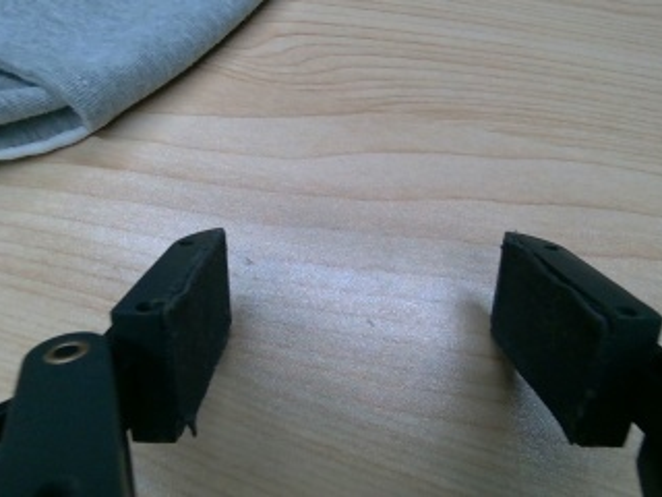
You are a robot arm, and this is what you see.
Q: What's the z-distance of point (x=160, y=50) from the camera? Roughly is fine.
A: About 13 centimeters.
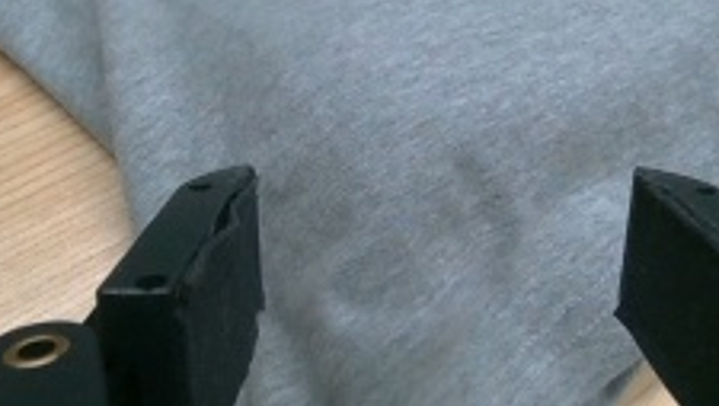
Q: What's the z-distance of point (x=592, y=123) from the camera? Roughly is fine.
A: About 16 centimeters.
